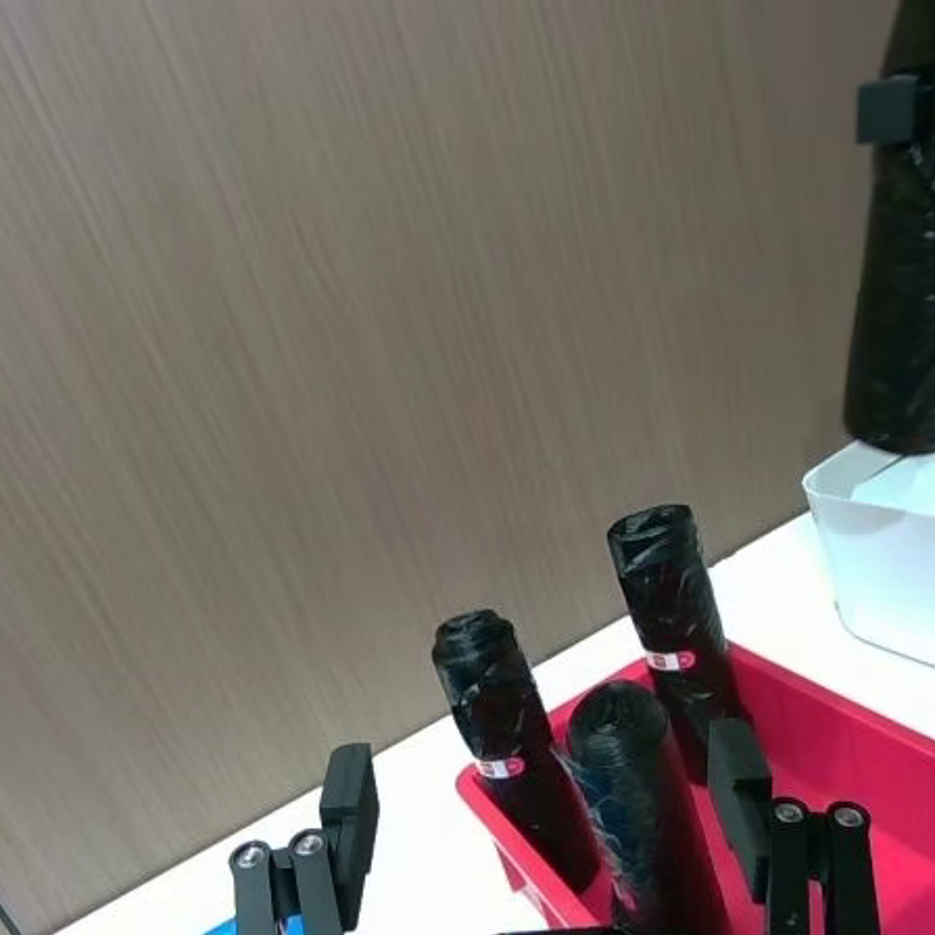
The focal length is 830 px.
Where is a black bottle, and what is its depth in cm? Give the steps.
Location: (485, 673)
Edge pixels: (479, 767), (551, 740)
Apparent size = sqrt((551 - 479)^2 + (767 - 740)^2) = 77 px
True size: about 3.8 cm
Distance = focal length * true size / apparent size = 830 * 3.8 / 77 = 41.0 cm
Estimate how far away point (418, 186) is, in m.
0.54
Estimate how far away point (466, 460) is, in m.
0.59
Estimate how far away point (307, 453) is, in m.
0.54
